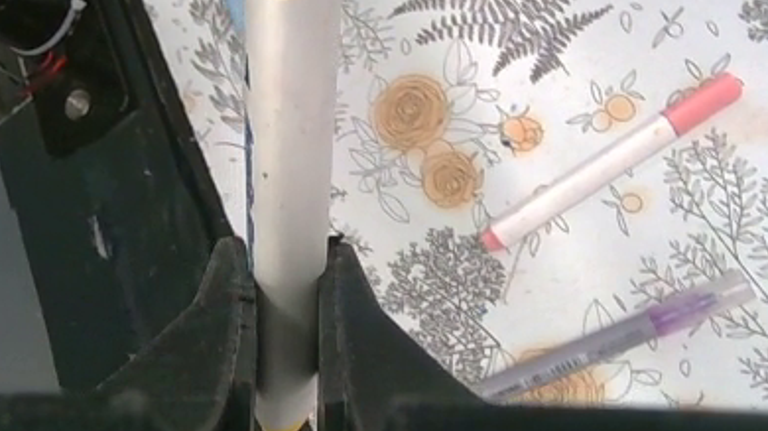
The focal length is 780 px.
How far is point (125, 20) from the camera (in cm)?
49.5
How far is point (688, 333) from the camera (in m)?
0.306
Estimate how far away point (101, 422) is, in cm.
3.5
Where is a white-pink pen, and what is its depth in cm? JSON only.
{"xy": [640, 144], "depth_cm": 32.9}
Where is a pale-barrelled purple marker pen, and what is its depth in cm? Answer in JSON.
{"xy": [680, 311], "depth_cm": 29.9}
